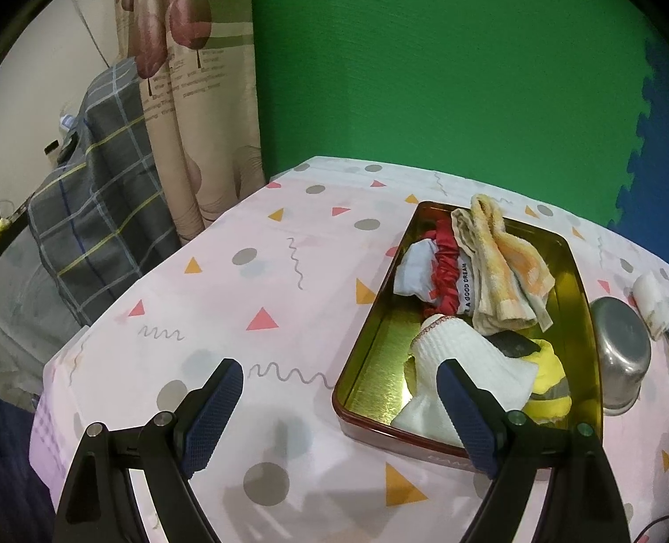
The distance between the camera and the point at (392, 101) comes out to 42 cm.
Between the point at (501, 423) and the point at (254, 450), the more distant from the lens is the point at (254, 450).
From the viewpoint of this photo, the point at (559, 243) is 22 cm away.
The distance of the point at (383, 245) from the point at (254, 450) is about 24 cm.
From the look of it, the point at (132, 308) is 26 cm from the camera.
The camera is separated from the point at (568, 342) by 16 cm.
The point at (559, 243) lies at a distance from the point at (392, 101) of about 37 cm.
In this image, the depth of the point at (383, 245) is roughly 30 cm.
